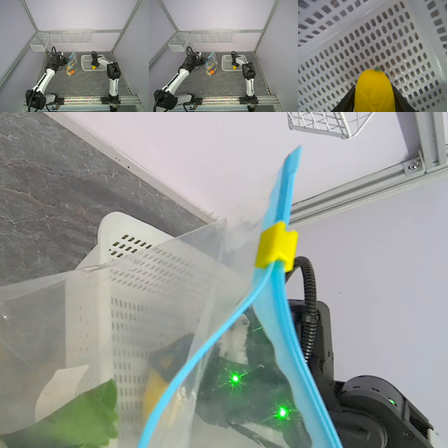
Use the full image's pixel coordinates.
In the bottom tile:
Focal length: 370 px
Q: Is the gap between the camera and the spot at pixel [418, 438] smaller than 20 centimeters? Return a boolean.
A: False
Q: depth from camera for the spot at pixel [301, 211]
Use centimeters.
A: 89.6 centimeters
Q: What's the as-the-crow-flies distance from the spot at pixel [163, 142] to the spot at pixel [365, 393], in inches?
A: 17.9 inches
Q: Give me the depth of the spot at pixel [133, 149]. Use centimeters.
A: 60.8 centimeters
